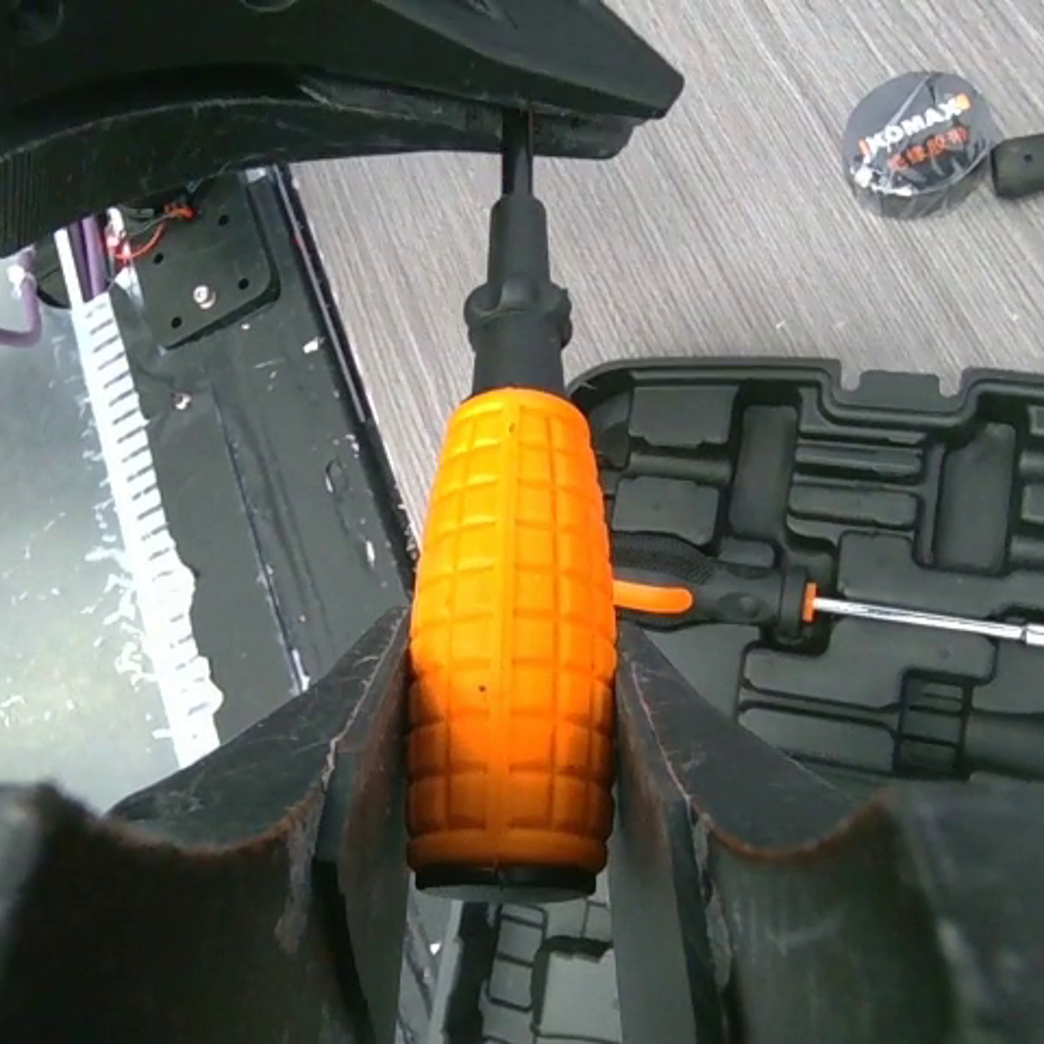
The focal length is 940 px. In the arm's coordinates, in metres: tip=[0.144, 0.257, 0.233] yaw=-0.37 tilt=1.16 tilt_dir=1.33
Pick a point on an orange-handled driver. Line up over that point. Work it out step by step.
Orange-handled driver: at (510, 760)
Going straight down, the gripper lands at: (512, 631)
Gap right in the picture ≈ 0.011 m
Gap up in the picture ≈ -0.020 m
Picture right, in the arm's axes = (cos(yaw), sin(yaw)) = (cos(-0.37), sin(-0.37)) = (0.932, -0.362)
Picture up, in the arm's axes = (-sin(yaw), cos(yaw)) = (0.362, 0.932)
Move = gap right × picture right + gap up × picture up = 0.011 × (0.932, -0.362) + (-0.020) × (0.362, 0.932) = (0.003, -0.023) m
New position = tip + move = (0.144, 0.257) + (0.003, -0.023) = (0.147, 0.234) m
Distance to move = √(0.003² + (-0.023)²) = 0.023 m
Lined up before the move (within 0.02 m)? 0.023 ≥ 0.02, so no
